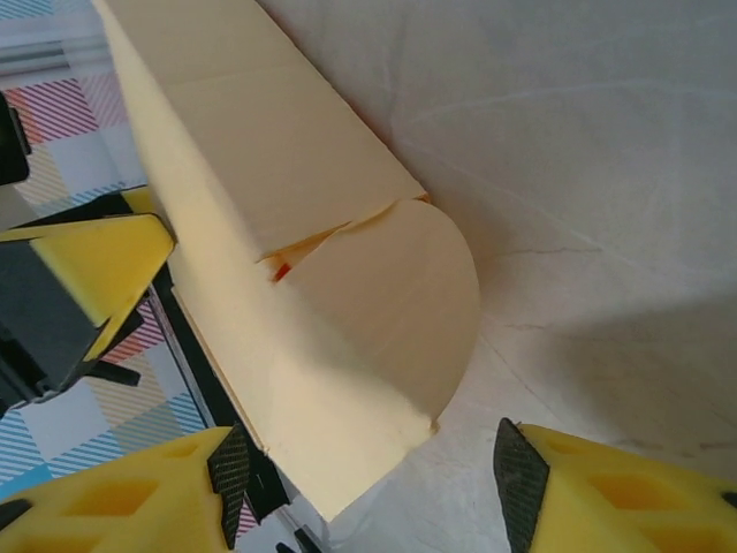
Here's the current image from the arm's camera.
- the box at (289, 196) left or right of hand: left
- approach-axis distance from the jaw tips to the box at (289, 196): 0.025 m
